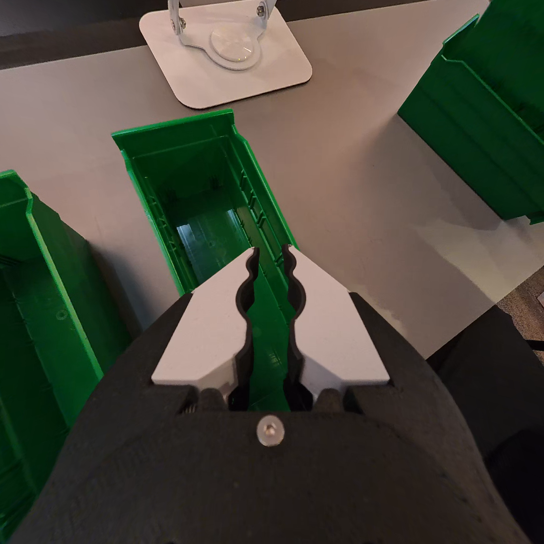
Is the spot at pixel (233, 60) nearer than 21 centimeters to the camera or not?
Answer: nope
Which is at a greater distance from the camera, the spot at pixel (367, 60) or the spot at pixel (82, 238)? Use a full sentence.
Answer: Between the spot at pixel (82, 238) and the spot at pixel (367, 60), the one that lies farther from the camera is the spot at pixel (367, 60).
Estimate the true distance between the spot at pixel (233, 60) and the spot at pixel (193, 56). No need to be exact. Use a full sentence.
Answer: The estimated distance from the spot at pixel (193, 56) to the spot at pixel (233, 60) is 6 centimeters.
